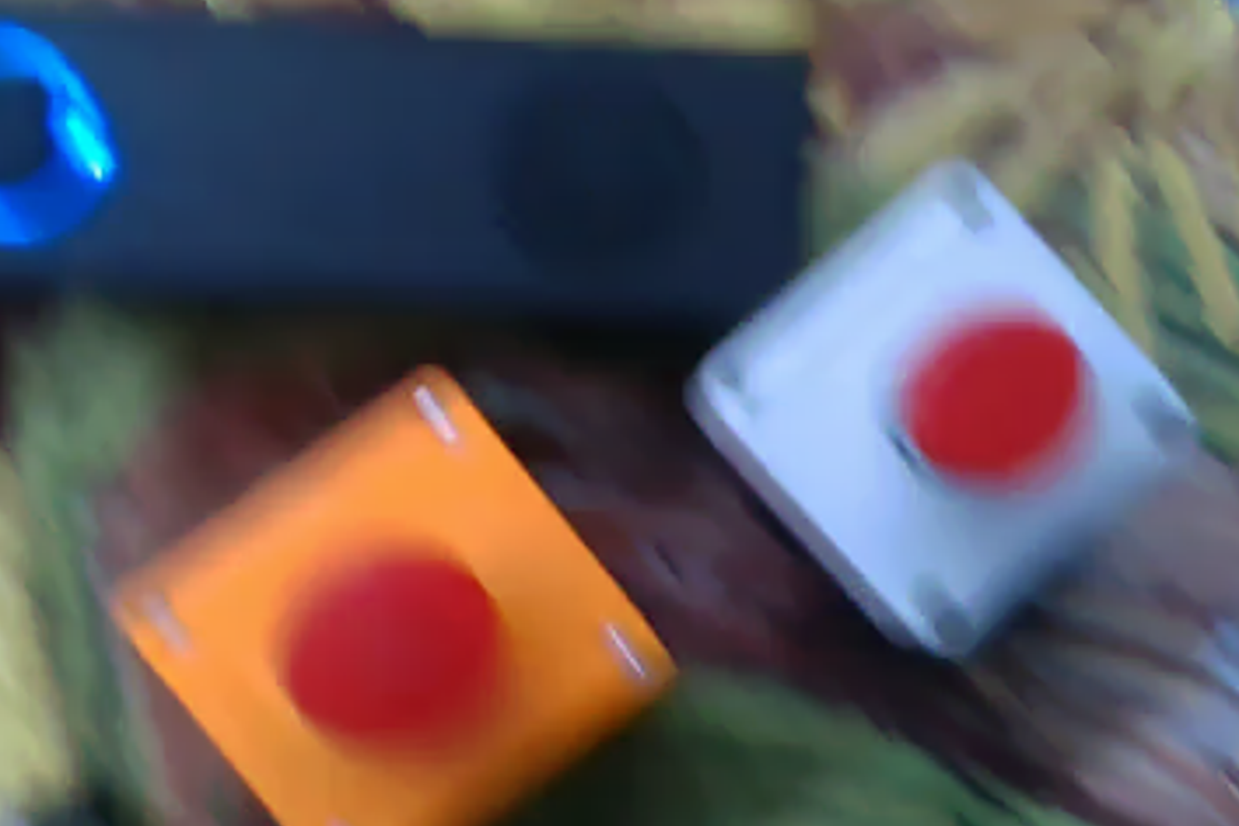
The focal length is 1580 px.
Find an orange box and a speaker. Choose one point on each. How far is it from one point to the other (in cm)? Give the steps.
Orange box: at (397, 635), depth: about 27.7 cm
Speaker: at (411, 159), depth: about 31.5 cm
Offset in the image plane: about 9.2 cm
Depth offset = 31.5 - 27.7 = 3.8 cm
Total distance = sqrt(offset in the image plane^2 + depth offset^2) = sqrt(9.2^2 + 3.8^2) = 10.0 cm
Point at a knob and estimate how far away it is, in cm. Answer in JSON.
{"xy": [1, 141], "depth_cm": 30.5}
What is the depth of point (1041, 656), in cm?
37.6
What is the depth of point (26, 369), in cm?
35.6
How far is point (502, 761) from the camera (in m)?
0.299
